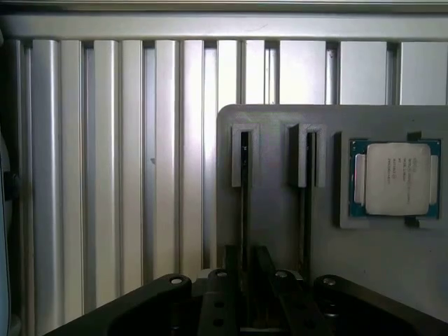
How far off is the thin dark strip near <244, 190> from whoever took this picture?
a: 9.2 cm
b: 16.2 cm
b

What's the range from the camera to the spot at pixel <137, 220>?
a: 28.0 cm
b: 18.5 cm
b

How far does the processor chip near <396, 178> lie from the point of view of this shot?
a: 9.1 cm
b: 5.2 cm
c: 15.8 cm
c

